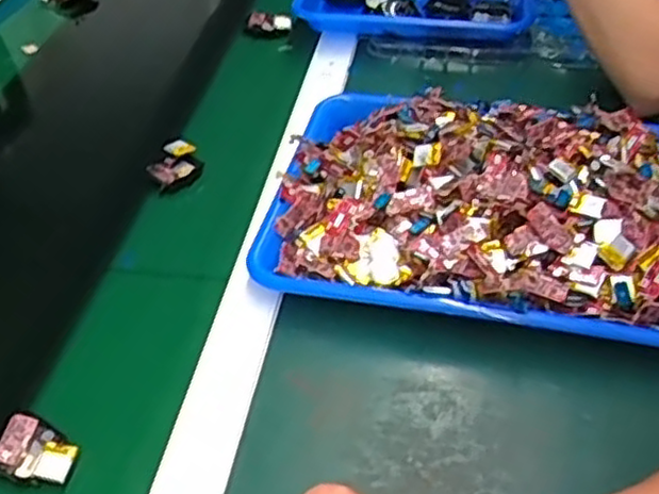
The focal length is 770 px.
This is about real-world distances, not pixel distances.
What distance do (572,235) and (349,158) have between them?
185mm

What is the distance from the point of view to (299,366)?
49.4 centimetres

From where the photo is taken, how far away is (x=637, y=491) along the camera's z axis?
0.36 m

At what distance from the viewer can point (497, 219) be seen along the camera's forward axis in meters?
0.51

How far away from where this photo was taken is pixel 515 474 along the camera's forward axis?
0.44m

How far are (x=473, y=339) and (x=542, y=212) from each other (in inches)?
3.69

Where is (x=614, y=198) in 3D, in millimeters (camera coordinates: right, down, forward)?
(189, -32, 504)

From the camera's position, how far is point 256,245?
21.31 inches

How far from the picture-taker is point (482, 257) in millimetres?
498

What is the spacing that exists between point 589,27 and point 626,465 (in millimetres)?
419

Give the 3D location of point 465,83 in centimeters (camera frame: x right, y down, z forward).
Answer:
(14.0, -16.8, 78.8)

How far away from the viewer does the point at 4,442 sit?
0.45 metres

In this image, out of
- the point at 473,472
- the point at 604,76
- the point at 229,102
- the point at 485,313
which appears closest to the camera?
the point at 473,472

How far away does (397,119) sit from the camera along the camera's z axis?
1.984ft

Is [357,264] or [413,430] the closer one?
[413,430]

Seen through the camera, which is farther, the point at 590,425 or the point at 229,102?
the point at 229,102

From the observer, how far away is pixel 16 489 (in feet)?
1.47

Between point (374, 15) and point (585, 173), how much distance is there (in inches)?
12.65

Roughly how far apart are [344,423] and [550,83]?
468mm

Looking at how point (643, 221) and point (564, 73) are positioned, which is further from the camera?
point (564, 73)

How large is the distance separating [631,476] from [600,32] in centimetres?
42.3

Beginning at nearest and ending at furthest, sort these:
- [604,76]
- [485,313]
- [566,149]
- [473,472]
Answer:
1. [473,472]
2. [485,313]
3. [566,149]
4. [604,76]

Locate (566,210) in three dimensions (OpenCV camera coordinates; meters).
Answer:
(0.155, -0.024, 0.499)
